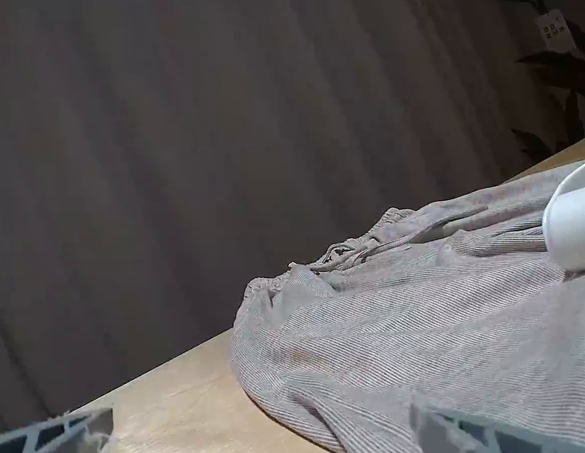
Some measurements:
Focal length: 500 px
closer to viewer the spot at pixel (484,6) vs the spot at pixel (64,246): the spot at pixel (64,246)
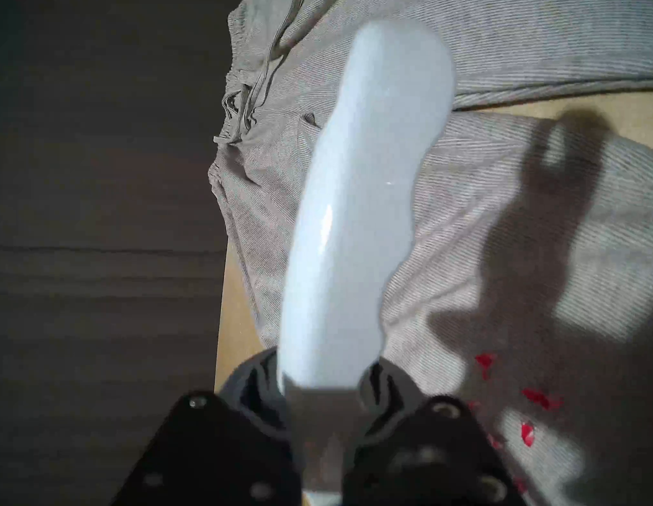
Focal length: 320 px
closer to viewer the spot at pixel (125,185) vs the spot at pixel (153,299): the spot at pixel (125,185)
